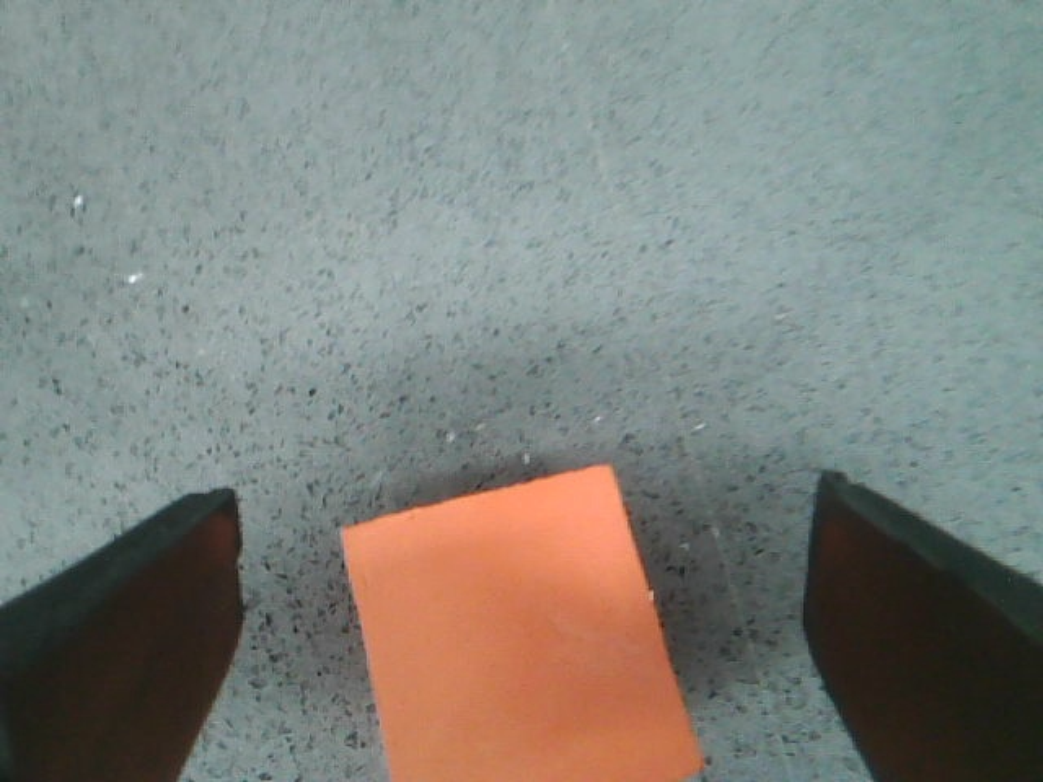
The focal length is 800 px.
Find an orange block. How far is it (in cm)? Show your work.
Position in the image: (519, 663)
Endpoints: (373, 684), (657, 618)
Size in the image = sqrt((657 - 373)**2 + (684 - 618)**2) = 292 px
Actual size ~ 5.7 cm
Distance = focal length * actual size / size in the image = 800 * 5.7 / 292 = 15.6 cm
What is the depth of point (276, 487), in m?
0.222
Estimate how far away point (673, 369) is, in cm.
25.4
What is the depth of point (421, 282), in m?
0.253
